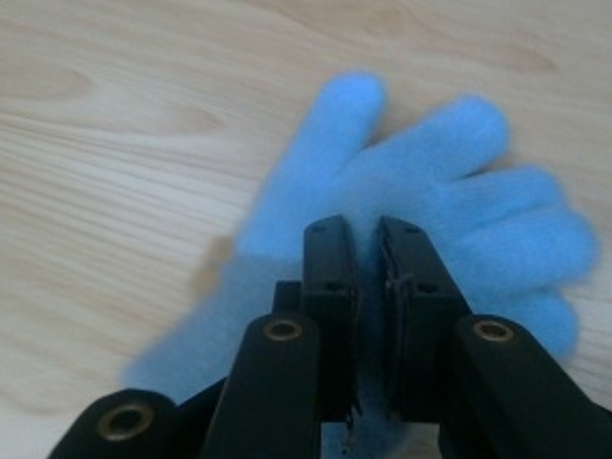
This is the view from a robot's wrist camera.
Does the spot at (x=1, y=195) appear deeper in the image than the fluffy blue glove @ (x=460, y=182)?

Yes.

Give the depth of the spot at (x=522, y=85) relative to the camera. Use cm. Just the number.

15.0

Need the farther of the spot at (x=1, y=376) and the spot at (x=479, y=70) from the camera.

spot at (x=479, y=70)

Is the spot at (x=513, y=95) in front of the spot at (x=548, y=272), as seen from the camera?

No.

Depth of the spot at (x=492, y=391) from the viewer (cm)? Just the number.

5.8

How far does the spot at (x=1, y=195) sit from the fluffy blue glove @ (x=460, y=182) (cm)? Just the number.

13.7

